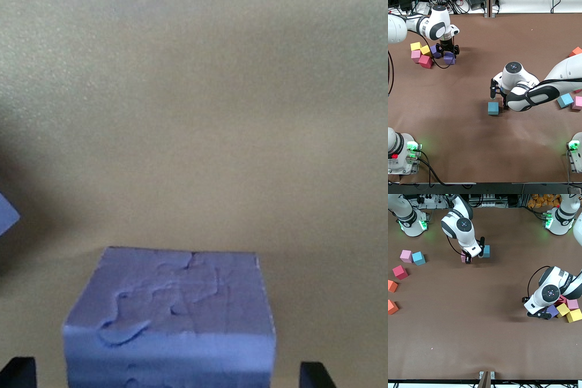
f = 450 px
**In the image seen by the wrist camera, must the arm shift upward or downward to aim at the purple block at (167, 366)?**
up

